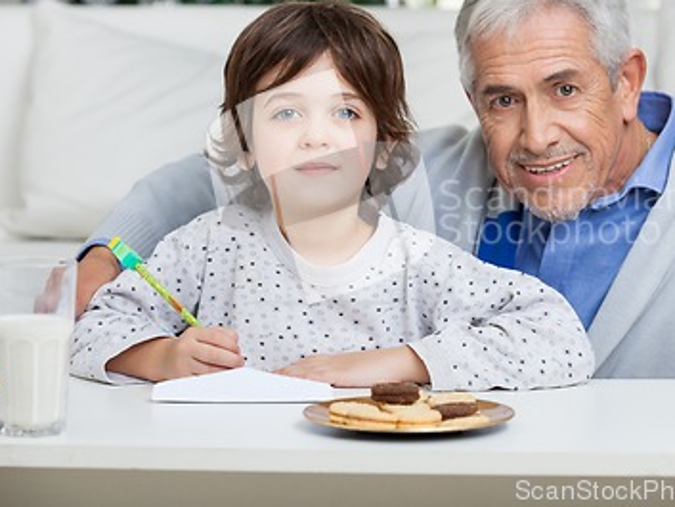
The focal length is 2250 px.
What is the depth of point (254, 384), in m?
1.665
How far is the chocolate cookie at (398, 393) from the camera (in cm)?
157.6
